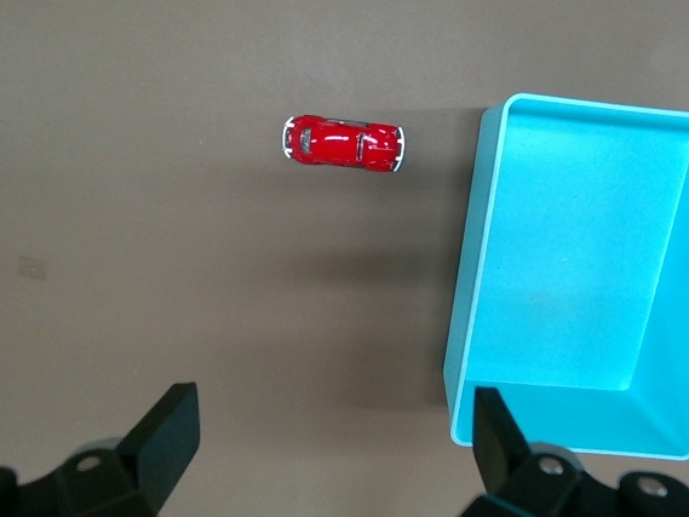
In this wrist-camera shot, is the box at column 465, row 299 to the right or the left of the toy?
Right
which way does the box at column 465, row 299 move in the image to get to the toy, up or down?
Up
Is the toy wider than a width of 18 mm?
Yes
